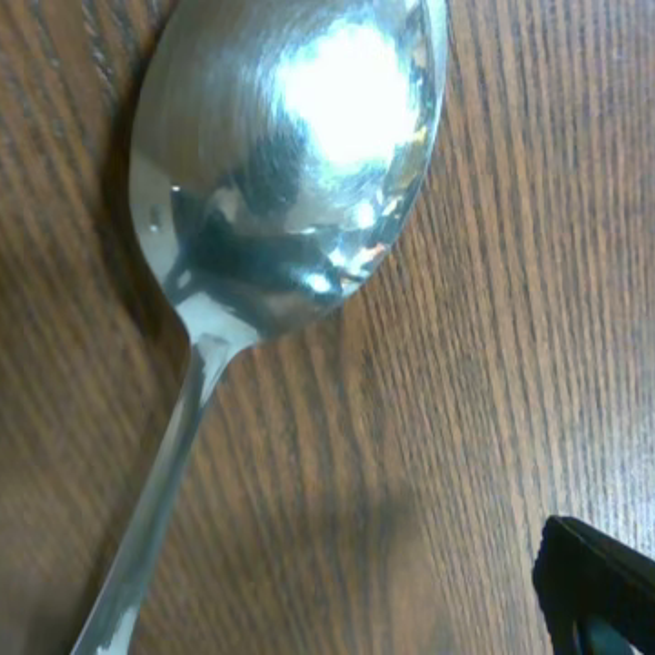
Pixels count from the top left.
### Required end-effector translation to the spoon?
right: 0.2 inches, up: 2.6 inches, forward: 0.7 inches

